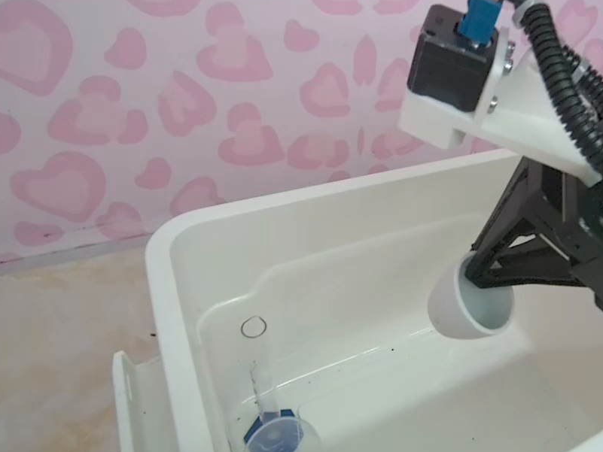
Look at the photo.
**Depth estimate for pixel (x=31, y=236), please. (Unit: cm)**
59.5 centimetres.

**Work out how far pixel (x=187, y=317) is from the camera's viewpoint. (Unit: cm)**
30.7 centimetres.

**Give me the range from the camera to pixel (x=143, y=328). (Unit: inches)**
20.0 inches.

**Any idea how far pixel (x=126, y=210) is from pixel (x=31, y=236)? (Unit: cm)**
8.4 centimetres.

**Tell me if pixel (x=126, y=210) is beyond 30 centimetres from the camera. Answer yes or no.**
Yes.

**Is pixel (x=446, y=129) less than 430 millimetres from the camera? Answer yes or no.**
Yes.

